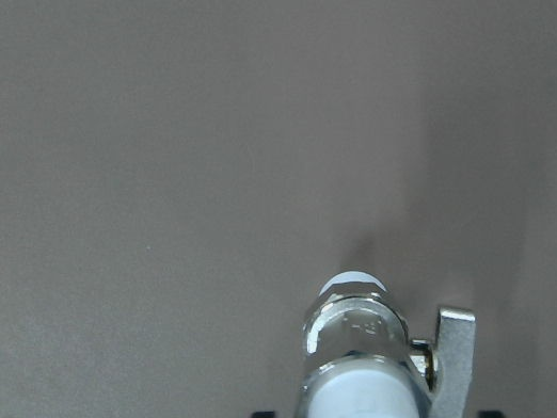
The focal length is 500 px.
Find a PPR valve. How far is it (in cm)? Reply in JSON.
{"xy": [366, 370], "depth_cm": 14.2}
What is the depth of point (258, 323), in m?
0.23
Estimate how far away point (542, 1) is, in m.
0.21
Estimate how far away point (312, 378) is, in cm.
14.9
